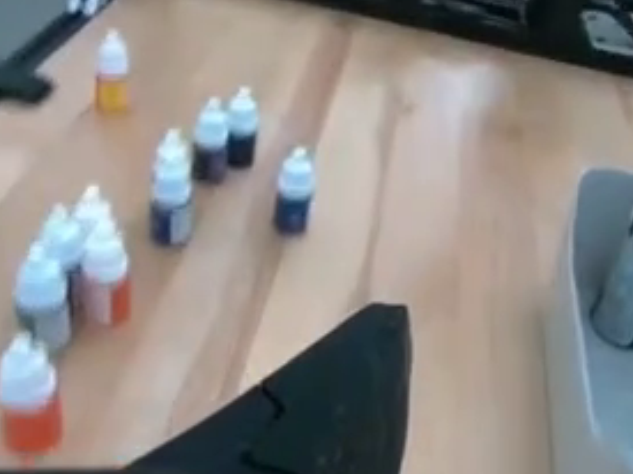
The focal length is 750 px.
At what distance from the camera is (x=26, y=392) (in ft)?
0.925

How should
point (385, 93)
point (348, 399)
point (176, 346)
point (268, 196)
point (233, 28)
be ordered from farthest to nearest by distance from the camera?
1. point (233, 28)
2. point (385, 93)
3. point (268, 196)
4. point (176, 346)
5. point (348, 399)

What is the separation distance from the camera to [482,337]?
0.367 meters

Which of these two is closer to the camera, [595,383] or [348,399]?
[348,399]

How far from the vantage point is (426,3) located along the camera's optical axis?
0.641 meters

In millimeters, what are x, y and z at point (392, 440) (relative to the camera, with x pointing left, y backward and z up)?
(-9, -91, -24)

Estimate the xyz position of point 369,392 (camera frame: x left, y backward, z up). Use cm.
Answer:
(-0.6, -8.0, -1.6)

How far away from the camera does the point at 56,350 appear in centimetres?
33.5

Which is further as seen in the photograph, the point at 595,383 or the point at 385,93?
the point at 385,93

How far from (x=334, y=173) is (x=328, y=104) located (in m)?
0.084

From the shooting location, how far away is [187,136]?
1.550 ft

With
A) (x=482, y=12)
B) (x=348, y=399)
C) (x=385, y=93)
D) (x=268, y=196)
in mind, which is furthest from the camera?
(x=482, y=12)

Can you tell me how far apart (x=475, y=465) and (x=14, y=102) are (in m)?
0.341

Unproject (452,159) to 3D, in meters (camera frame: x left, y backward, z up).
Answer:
(-0.091, -0.492, 0.051)

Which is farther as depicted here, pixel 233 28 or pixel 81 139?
pixel 233 28

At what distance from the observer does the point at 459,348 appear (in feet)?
1.180

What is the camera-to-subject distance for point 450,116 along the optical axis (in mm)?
536

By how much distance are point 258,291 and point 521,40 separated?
0.392m

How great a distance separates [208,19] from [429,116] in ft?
0.647

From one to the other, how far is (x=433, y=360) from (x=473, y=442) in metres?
0.048

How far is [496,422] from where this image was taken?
327mm

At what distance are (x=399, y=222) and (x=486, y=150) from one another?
0.113 meters

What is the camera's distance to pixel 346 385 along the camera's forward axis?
0.251ft
